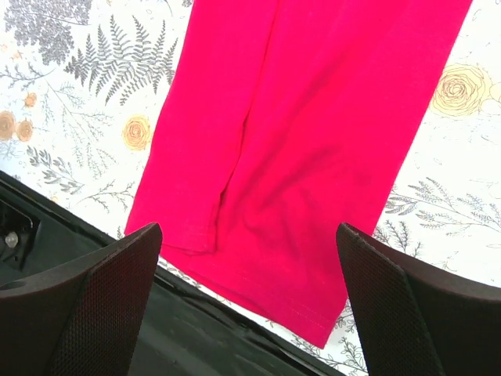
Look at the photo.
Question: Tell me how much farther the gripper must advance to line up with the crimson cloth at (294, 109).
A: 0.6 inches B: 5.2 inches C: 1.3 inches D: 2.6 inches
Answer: B

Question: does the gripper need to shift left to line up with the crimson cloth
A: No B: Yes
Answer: A

